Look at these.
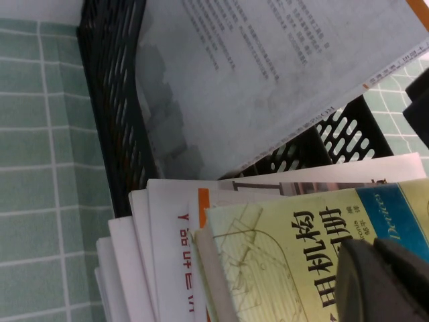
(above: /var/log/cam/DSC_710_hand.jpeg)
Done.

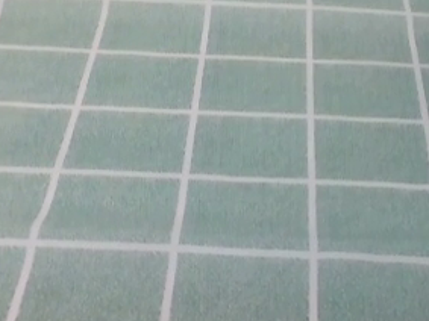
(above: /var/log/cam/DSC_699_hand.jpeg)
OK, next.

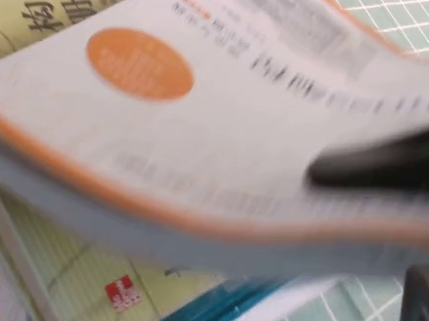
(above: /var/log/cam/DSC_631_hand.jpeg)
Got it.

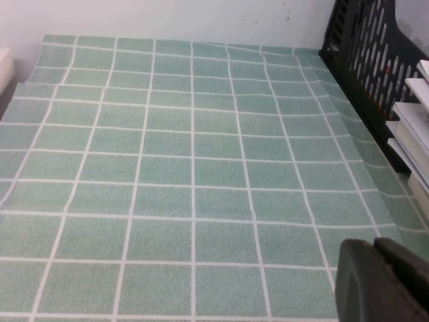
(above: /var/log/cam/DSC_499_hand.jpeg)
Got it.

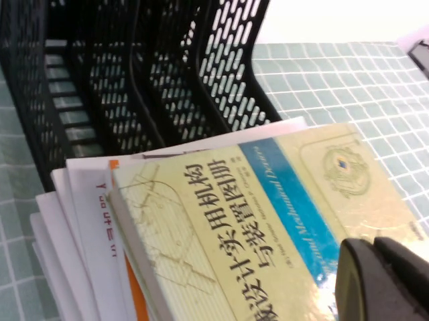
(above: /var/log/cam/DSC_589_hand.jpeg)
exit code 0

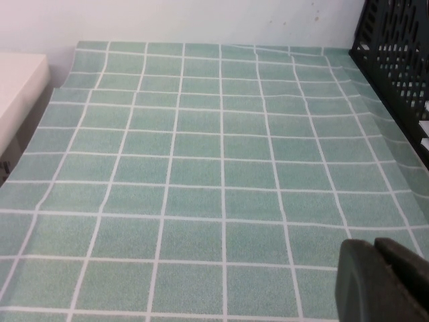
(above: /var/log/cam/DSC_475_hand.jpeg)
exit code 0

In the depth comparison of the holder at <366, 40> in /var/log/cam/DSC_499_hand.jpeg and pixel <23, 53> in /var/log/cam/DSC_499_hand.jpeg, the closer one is the holder at <366, 40> in /var/log/cam/DSC_499_hand.jpeg.
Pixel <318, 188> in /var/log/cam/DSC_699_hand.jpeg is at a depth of 35 centimetres.
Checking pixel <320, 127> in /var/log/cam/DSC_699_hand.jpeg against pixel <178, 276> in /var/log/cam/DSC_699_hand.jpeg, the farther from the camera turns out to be pixel <320, 127> in /var/log/cam/DSC_699_hand.jpeg.
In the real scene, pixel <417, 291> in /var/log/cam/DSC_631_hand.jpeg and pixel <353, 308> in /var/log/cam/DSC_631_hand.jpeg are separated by 44 centimetres, point to point.
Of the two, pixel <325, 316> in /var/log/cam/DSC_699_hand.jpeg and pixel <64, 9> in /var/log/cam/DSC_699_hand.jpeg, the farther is pixel <64, 9> in /var/log/cam/DSC_699_hand.jpeg.
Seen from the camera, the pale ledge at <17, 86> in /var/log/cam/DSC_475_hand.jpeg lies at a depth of 47 centimetres.
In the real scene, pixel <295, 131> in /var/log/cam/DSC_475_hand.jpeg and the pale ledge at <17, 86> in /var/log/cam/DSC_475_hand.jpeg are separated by 32 centimetres, point to point.
